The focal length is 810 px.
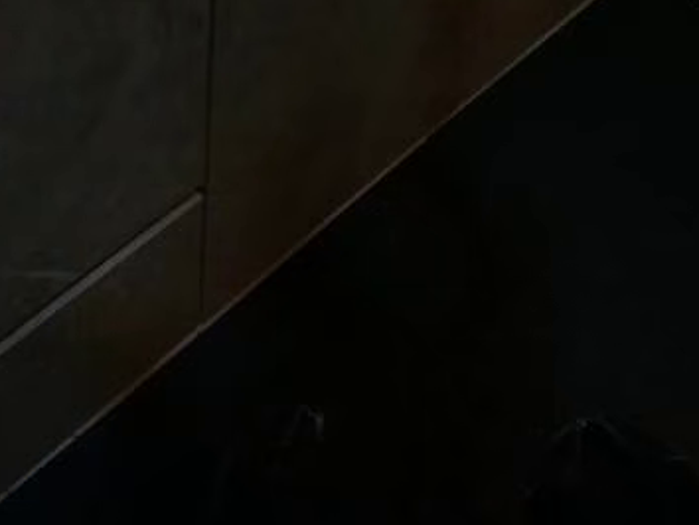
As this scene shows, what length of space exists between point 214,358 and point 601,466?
65.2cm

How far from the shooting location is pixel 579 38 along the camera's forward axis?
972 mm

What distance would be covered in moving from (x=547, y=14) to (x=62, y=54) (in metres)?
0.623

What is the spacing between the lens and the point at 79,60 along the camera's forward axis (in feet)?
1.034

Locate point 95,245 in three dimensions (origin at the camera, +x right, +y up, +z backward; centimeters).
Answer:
(-13.4, 0.9, -43.8)

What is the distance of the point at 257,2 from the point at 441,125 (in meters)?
0.488

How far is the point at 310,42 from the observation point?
46.2 centimetres

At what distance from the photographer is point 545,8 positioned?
0.800 m

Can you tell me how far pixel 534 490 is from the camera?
0.369ft

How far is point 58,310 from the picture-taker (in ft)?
1.510

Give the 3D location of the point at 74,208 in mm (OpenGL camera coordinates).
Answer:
(-130, 25, -394)

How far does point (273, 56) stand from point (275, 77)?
0.023 meters

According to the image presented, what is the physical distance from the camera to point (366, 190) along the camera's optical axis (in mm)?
809

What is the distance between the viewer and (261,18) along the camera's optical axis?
0.400 meters

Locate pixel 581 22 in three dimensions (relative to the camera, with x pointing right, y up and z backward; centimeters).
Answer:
(28.3, 28.9, -98.2)

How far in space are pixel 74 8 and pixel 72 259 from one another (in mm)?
170

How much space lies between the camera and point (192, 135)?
0.432 meters
